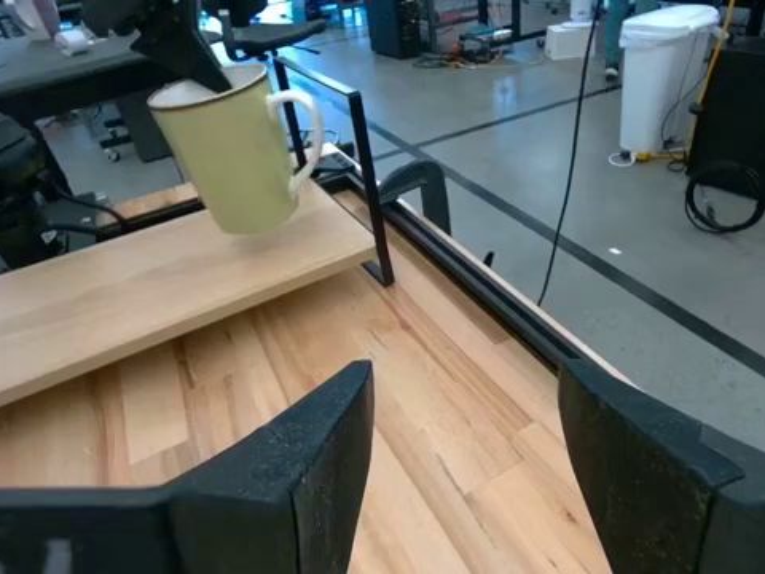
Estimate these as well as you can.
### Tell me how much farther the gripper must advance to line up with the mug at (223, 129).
The mug at (223, 129): 31.4 centimetres.

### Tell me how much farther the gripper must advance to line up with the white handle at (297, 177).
The white handle at (297, 177): 36.2 centimetres.

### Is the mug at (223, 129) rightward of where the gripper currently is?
no

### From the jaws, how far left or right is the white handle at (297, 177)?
It's 12.2 centimetres left.

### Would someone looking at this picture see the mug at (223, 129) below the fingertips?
No.

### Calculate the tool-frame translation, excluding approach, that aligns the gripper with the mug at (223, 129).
The gripper should go 16.3 centimetres left and 3.1 centimetres up.

